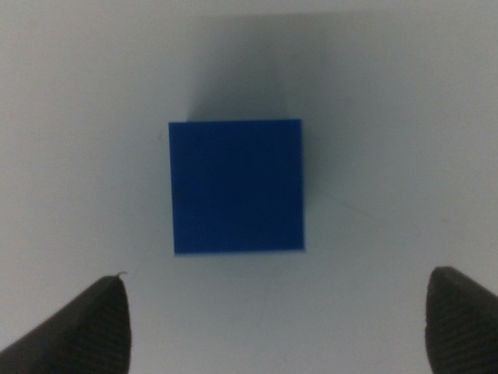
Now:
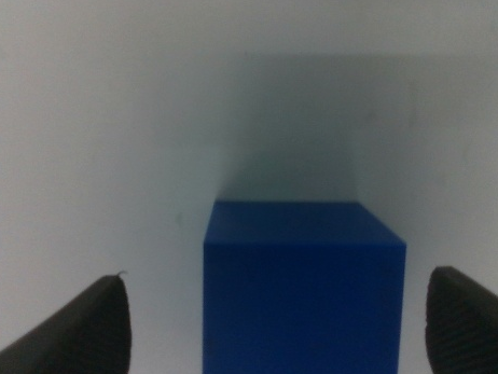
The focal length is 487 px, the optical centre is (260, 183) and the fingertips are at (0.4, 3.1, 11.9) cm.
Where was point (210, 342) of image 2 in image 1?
[173, 186]
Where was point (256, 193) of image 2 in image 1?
[213, 115]
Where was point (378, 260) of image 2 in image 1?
[284, 134]
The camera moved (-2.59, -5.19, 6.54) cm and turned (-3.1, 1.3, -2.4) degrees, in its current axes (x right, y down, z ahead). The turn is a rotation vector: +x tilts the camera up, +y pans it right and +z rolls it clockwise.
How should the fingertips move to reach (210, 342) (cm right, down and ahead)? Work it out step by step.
Same point in image 1: (173, 186)
Lens distortion: small
Corrected for the turn = (173, 186) rotated by (3.1, -1.3, 2.4) degrees = (162, 156)
Disparity in y = 156 - 342 = -186 px
Pixels from centre = 156 - 183 = -27 px
Depth = (focal length * move down - pixels from centre * move ahead) / disparity = (487 * (-5.19) - (-27) * 6.54) / (-186) = (-2527.53 - (-176.58)) / (-186) = -2350.95 / (-186) = 12.6 cm
Right of the camera = (x - centre x) * depth / focal length = (210 - 260) * 12.6 / 487 = -1.3 cm
Down from the camera = (y - centre y) * depth / focal length = (342 - 183) * 12.6 / 487 = 4.1 cm
From the fingertips = (right, down, depth) - fingertips = (-1.3, 4.1, 12.6) - (0.4, 3.1, 11.9) = (-1.7, 1.0, 0.7) cm
Between the fingers? maybe
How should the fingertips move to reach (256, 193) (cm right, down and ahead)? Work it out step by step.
Same point in image 1: (213, 115)
Lens distortion: small
Corrected for the turn = (213, 115) rotated by (3.1, -1.3, 2.4) degrees = (205, 86)
Disparity in y = 86 - 193 = -107 px
Pixels from centre = 86 - 183 = -97 px
Depth = (focal length * move down - pixels from centre * move ahead) / disparity = (487 * (-5.19) - (-97) * 6.54) / (-107) = (-2527.53 - (-634.38)) / (-107) = -1893.15 / (-107) = 17.7 cm
Right of the camera = (x - centre x) * depth / focal length = (256 - 260) * 17.7 / 487 = -0.1 cm
Down from the camera = (y - centre y) * depth / focal length = (193 - 183) * 17.7 / 487 = 0.4 cm
From the fingertips = (right, down, depth) - fingertips = (-0.1, 0.4, 17.7) - (0.4, 3.1, 11.9) = (-0.5, -2.7, 5.8) cm
Between the fingers? no
